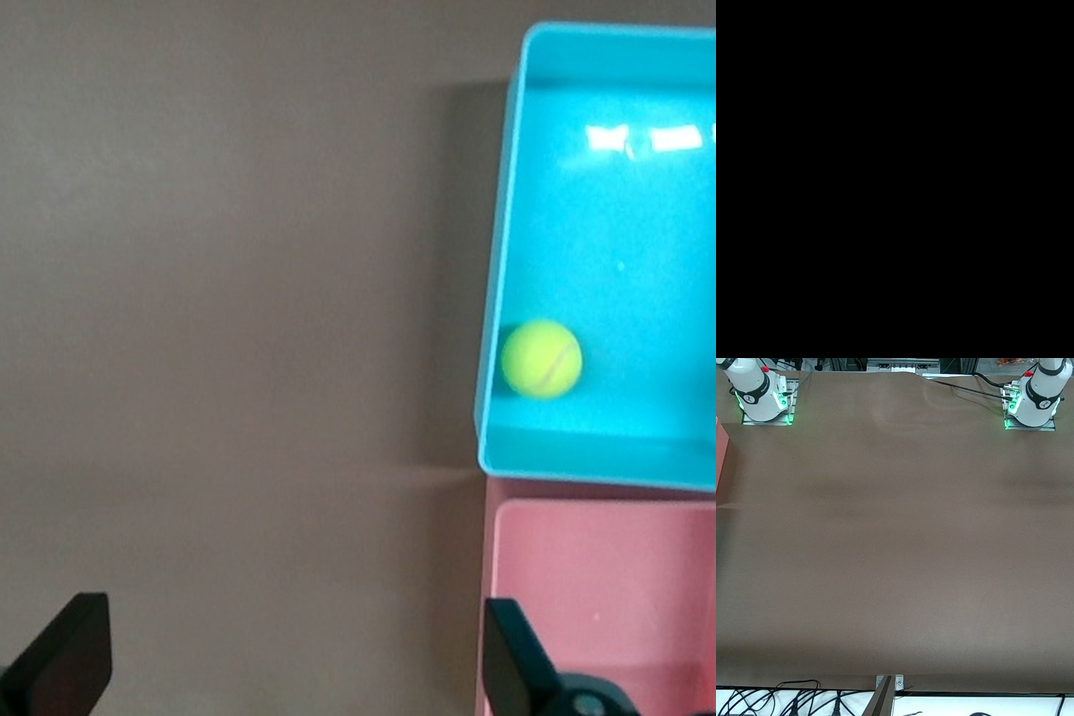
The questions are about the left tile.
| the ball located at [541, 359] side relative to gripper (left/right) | right |
